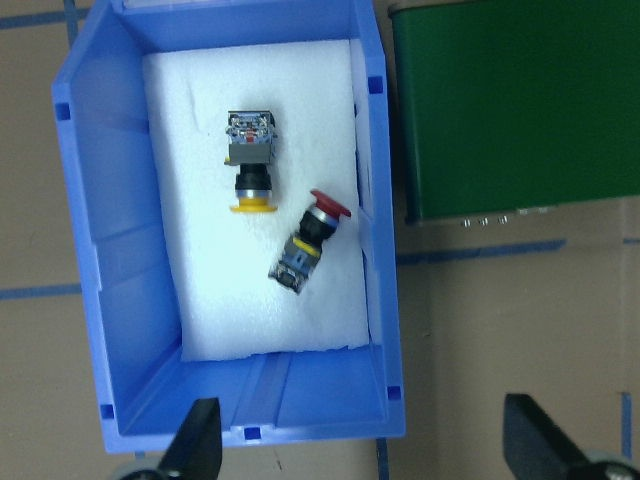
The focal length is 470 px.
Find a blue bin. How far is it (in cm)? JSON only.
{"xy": [336, 394], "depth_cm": 34.9}
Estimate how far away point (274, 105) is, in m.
0.382
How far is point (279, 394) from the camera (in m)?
0.355
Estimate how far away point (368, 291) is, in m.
0.378
